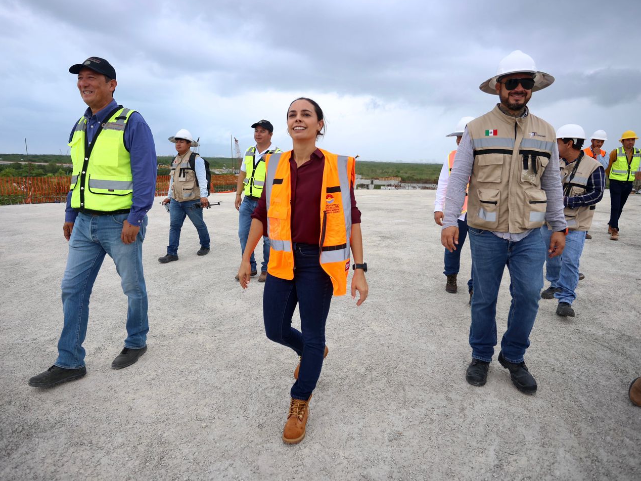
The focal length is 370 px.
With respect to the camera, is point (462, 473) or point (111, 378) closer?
point (462, 473)

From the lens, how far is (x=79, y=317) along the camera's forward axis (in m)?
2.80

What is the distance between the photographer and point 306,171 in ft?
7.40

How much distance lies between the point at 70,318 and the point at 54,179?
18.6 m

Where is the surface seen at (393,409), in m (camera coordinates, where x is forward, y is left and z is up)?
(2.51, -0.49, -1.13)

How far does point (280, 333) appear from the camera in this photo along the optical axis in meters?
2.37

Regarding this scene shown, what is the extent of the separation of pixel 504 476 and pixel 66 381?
2.99 meters

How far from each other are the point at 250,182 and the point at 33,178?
61.6 feet

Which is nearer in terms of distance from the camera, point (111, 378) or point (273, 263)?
point (273, 263)

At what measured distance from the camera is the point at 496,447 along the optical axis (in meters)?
2.18

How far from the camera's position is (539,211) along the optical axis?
265cm

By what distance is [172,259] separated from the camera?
6.21 meters

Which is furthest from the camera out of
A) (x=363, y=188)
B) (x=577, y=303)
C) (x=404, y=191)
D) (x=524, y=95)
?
(x=363, y=188)

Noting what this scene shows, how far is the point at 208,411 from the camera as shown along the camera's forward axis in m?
2.46

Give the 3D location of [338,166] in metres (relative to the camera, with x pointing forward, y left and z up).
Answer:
(2.22, -0.11, 0.45)

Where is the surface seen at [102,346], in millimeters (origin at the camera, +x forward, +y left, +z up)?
(3344, 1983, -958)

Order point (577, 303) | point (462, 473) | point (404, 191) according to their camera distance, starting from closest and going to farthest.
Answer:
point (462, 473)
point (577, 303)
point (404, 191)

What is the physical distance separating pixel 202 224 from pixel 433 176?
2495 inches

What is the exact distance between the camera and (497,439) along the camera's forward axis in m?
2.25

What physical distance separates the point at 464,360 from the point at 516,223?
126 cm

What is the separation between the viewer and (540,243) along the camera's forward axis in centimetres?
269

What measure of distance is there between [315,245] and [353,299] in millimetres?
2401
